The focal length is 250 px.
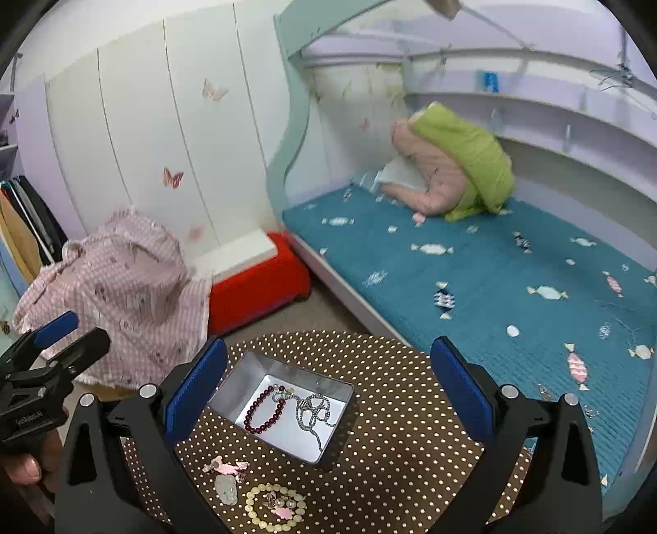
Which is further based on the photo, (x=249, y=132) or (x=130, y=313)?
(x=249, y=132)

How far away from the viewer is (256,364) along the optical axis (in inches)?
12.00

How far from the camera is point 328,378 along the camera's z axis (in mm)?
247

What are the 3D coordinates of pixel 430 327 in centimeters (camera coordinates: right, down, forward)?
(29.4, 17.1, 67.5)

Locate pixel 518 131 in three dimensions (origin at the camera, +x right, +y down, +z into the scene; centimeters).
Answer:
(103.4, -74.2, 93.2)

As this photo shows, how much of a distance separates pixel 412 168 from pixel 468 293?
76.4cm

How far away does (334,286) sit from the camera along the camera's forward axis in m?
1.071

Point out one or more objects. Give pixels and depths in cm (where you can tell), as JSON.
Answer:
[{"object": "cream bead bracelet", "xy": [275, 507]}, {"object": "silver metal box", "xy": [242, 376], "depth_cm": 28.6}, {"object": "dark red bead bracelet", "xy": [265, 413]}, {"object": "silver chain", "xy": [312, 411]}, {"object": "round brown dotted table", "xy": [403, 427], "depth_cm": 24.2}, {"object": "pale pendant", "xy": [226, 489]}]

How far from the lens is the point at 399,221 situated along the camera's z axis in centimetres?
118.2

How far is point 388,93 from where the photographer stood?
4.694 ft

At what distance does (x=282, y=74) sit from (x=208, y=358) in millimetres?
1529

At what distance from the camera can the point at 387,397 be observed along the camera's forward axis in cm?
28.0

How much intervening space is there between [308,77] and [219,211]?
950 mm

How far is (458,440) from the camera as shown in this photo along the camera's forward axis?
0.210 metres

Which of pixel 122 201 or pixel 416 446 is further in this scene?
pixel 122 201

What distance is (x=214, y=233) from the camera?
1.377m

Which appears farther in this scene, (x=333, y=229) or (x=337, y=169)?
(x=337, y=169)

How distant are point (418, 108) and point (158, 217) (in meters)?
1.842
